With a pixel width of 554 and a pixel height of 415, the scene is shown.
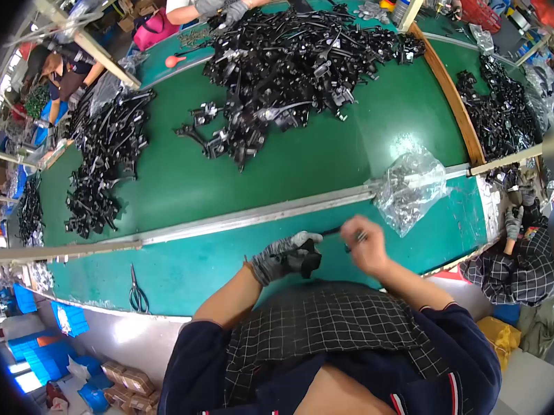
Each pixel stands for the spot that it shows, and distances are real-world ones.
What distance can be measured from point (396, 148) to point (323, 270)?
420 millimetres

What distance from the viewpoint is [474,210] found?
494 mm

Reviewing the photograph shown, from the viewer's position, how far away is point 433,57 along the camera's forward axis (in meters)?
0.481

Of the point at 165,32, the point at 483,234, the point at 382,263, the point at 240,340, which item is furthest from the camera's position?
the point at 165,32

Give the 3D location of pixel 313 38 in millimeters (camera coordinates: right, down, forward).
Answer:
(116, -580, 554)

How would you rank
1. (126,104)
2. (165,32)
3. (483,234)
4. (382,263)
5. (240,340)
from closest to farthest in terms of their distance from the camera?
(240,340) < (382,263) < (483,234) < (126,104) < (165,32)

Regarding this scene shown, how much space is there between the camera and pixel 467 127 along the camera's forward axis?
0.473 metres

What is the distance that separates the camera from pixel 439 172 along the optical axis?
42.5cm

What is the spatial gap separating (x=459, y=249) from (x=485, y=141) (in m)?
0.398

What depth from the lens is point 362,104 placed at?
0.559 meters

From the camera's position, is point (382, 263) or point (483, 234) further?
point (483, 234)

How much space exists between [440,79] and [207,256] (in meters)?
1.040

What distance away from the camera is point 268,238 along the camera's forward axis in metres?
0.580

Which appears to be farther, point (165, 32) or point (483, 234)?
point (165, 32)

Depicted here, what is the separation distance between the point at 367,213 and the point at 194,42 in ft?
3.203

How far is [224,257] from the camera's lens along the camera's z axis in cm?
60.4

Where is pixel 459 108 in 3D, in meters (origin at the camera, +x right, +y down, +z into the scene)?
(0.631, -0.343, 0.475)

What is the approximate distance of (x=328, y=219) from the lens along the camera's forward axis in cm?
56.4

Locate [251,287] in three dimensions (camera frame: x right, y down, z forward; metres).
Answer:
(-0.049, 0.150, 0.379)

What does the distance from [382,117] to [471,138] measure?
1.181ft

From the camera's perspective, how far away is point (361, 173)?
0.565m

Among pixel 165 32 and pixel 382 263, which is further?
pixel 165 32

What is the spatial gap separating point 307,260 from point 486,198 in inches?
28.30
